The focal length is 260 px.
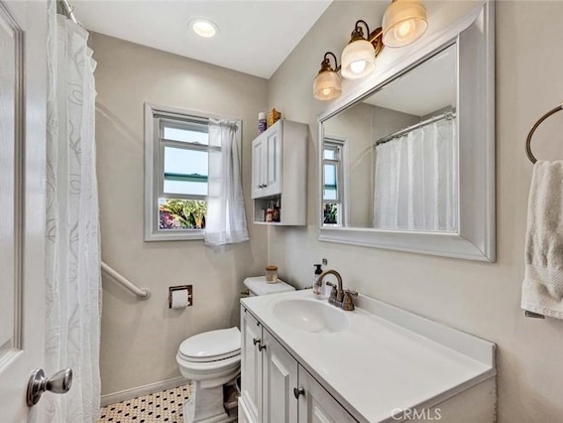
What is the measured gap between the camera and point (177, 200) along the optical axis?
2.19 metres

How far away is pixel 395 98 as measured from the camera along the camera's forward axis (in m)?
1.12

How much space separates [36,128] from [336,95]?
1.26 metres

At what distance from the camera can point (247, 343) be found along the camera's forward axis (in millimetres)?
1343

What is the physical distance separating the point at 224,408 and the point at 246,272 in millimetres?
946

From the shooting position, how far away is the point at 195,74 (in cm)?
216

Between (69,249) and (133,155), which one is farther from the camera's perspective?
(133,155)

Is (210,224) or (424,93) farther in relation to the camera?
(210,224)

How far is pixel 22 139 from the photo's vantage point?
547 millimetres

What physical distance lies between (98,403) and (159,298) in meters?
0.69

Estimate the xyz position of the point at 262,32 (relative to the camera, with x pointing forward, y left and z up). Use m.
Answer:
(1.80, 0.13, 1.23)

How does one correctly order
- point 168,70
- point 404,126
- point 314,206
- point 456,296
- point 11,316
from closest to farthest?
point 11,316 → point 456,296 → point 404,126 → point 314,206 → point 168,70

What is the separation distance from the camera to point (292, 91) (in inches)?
77.0

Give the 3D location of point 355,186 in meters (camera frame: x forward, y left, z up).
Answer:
(1.34, -0.39, 0.13)

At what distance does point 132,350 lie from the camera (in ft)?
6.37

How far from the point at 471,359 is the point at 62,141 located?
171cm

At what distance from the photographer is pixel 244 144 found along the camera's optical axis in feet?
7.62

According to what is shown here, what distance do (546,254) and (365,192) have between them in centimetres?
74

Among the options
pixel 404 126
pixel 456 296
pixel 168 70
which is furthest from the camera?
pixel 168 70

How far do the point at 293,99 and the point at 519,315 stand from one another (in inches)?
69.3

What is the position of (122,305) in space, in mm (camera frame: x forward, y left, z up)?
(1915, 1131, -669)

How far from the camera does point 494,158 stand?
0.77 m

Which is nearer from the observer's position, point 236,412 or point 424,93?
point 424,93
